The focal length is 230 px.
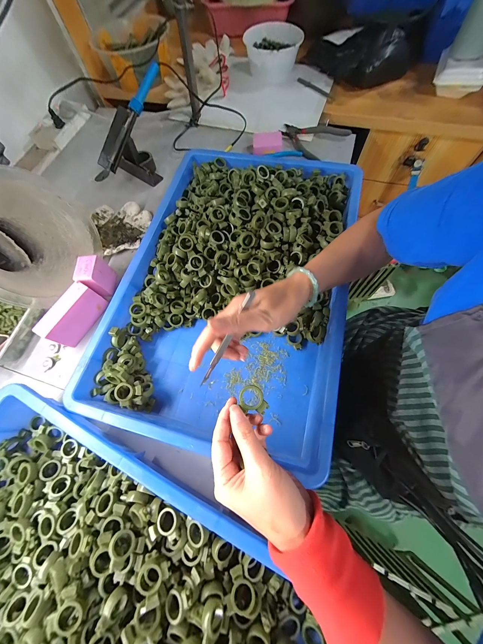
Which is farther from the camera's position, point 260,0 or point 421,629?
point 260,0

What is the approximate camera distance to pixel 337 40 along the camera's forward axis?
2.289 feet

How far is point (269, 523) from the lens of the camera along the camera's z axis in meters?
0.201

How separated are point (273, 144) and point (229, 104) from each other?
25.9 cm

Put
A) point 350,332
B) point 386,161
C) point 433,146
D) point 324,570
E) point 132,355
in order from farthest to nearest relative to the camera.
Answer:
point 386,161 > point 433,146 > point 350,332 > point 132,355 > point 324,570

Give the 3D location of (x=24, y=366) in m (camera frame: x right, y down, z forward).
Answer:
(-0.406, 0.084, 0.435)

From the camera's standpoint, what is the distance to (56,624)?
243 mm

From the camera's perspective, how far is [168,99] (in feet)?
2.339

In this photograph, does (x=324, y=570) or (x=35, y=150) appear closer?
(x=324, y=570)

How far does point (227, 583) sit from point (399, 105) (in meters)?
1.084

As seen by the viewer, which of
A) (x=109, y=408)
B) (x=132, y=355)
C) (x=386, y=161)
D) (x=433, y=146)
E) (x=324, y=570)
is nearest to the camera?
(x=324, y=570)

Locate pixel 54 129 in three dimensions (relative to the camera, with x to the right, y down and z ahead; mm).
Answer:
(-549, -566, 681)

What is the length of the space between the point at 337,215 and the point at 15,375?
0.661 meters

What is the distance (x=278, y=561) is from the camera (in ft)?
0.653

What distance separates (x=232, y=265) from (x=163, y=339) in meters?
0.188

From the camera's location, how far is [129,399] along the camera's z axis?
0.349 meters

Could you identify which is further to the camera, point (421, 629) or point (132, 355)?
point (132, 355)

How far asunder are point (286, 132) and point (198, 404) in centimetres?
73.0

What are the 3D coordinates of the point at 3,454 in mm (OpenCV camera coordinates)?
(-350, 194, 340)

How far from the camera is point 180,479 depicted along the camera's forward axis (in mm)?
350

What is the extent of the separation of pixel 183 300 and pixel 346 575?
0.394 m

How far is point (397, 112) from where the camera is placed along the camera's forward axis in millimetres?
634

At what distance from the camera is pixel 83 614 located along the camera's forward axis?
0.255 m
